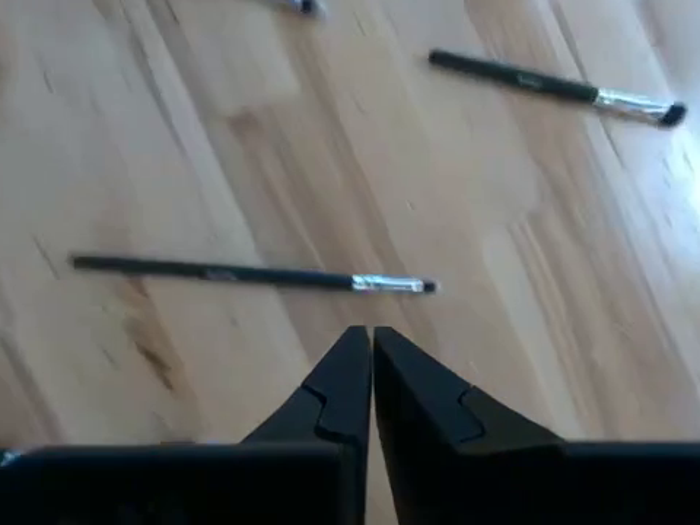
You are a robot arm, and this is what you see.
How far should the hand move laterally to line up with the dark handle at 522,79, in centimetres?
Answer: right: 7.7
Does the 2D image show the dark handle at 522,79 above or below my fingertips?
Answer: above
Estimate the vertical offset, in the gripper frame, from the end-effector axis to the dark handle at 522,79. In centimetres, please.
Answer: up: 5.9
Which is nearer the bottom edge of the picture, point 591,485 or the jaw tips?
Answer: point 591,485
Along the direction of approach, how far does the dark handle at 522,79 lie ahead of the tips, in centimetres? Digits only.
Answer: 13.7
